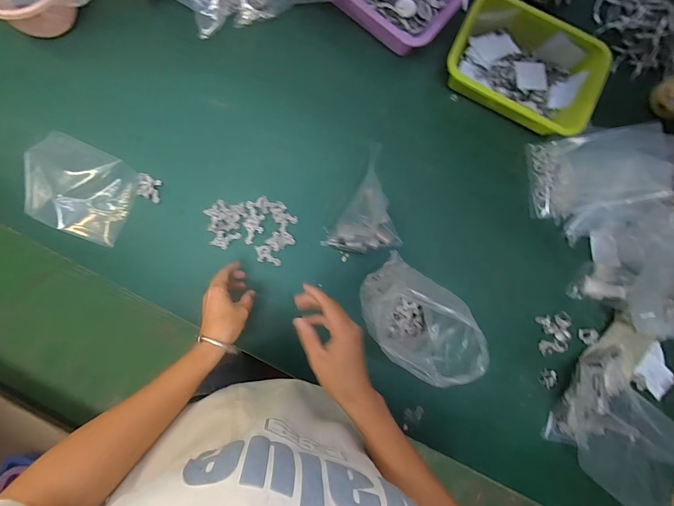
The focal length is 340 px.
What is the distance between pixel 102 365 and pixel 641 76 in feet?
5.699

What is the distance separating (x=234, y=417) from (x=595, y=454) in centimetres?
59.4

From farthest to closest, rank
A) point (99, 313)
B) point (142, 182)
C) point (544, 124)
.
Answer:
point (99, 313) > point (544, 124) > point (142, 182)

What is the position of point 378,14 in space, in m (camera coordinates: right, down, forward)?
(0.074, -0.440, 0.618)

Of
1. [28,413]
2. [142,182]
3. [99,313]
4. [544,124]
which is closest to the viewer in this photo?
[142,182]

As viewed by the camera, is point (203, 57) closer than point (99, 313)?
Yes

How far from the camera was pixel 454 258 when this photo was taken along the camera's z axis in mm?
673

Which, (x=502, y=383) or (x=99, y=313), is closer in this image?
(x=502, y=383)

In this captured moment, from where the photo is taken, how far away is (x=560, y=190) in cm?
65.6

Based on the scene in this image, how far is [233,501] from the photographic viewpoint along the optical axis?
0.611 ft

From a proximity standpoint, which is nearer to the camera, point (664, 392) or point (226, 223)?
point (226, 223)

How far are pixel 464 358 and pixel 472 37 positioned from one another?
580mm

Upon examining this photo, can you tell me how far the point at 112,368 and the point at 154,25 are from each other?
3.777ft

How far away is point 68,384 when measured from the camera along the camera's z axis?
1172 mm

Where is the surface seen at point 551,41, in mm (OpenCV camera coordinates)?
(396, -393, 642)

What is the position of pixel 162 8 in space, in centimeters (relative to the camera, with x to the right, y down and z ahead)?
(-32.8, -45.8, 60.5)

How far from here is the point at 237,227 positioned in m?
0.579

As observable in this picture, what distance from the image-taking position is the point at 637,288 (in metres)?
0.559

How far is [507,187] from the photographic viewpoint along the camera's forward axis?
2.134ft

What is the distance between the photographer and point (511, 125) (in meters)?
0.662

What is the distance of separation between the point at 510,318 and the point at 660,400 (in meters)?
0.303

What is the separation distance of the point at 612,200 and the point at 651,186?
0.165 feet

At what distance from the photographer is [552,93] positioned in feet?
2.224
